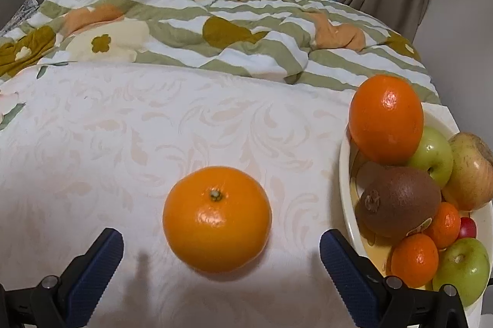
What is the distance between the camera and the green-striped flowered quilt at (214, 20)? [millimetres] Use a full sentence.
The camera sees the green-striped flowered quilt at (214, 20) at a depth of 546 millimetres.
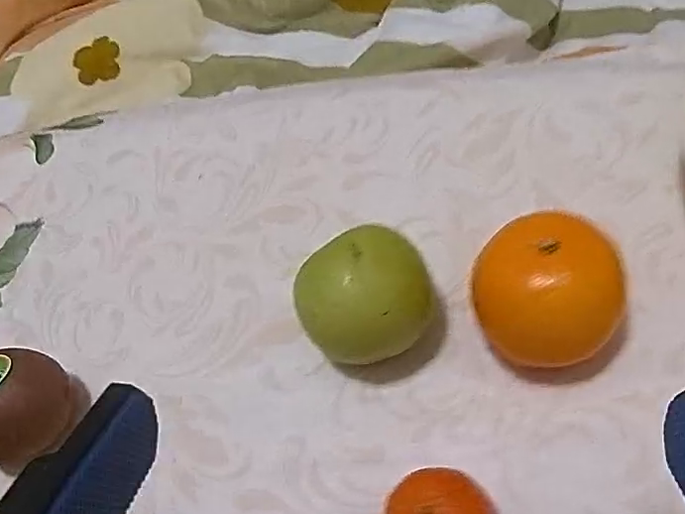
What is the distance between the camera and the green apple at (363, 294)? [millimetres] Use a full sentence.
The camera sees the green apple at (363, 294) at a depth of 211 millimetres.
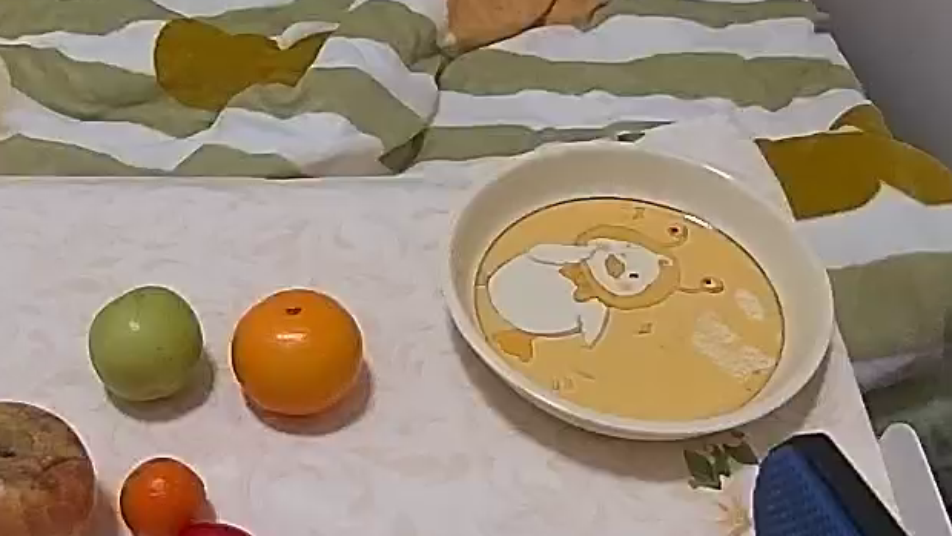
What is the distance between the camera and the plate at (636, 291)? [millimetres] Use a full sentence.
The camera sees the plate at (636, 291) at a depth of 472 millimetres.
